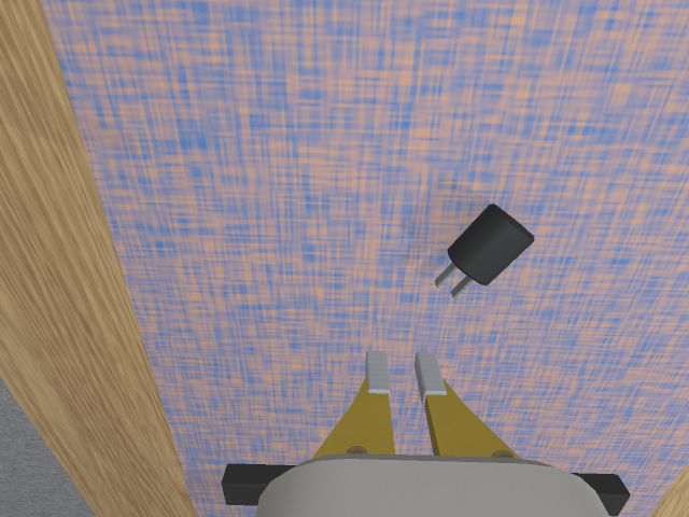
(1) Range to the plug @ (486, 248)? (in centimetres) Number only.
Solution: 18.9
(2) Judging from the image, how far is the plug @ (486, 248) from the spot at (318, 96)? (in centimetres) Number only.
Solution: 11.2
(3) From this vantage point, how far off is the spot at (318, 96)? (in centimetres) Number only.
Solution: 17.9
